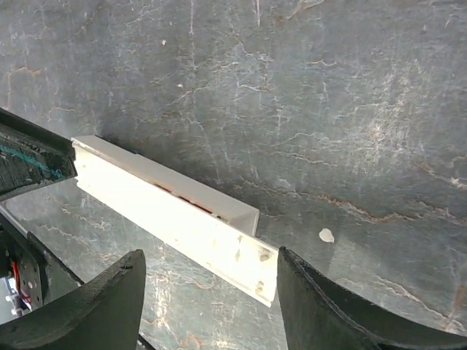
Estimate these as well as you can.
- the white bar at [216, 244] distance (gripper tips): 1.0 in.
